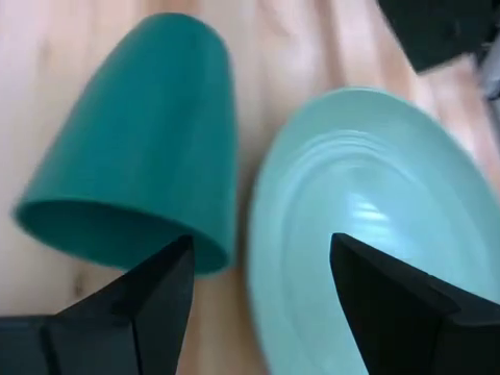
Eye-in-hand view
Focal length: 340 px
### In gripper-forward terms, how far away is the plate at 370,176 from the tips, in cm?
around 13.8 cm

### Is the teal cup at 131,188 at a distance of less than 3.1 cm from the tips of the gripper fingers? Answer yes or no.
no

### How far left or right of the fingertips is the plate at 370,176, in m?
right by 0.091 m

